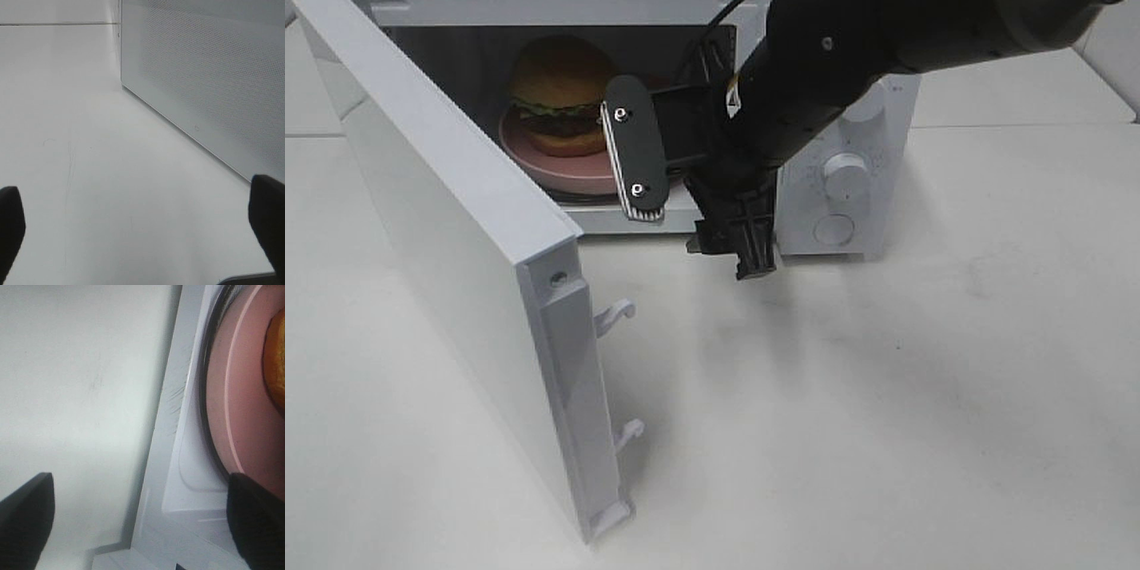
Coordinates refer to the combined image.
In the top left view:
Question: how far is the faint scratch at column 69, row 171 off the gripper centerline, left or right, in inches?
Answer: For the faint scratch at column 69, row 171: 3.6 inches to the left.

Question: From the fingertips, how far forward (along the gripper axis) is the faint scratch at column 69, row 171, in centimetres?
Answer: About 26.8 centimetres along the axis.

